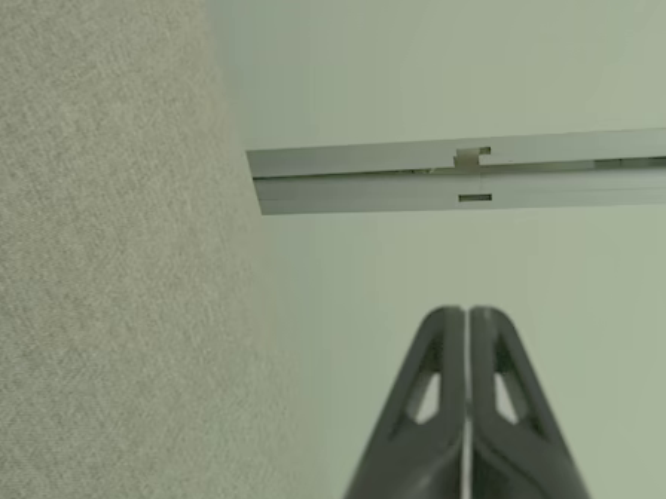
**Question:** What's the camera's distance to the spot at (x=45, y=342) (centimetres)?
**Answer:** 24.2 centimetres

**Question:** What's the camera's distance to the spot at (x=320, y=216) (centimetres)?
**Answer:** 80.3 centimetres

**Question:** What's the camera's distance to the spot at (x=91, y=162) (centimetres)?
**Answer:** 27.2 centimetres

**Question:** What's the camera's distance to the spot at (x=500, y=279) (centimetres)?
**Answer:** 79.8 centimetres

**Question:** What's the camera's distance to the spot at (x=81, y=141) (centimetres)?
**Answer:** 26.6 centimetres

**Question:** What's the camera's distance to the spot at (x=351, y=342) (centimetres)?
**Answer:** 87.6 centimetres

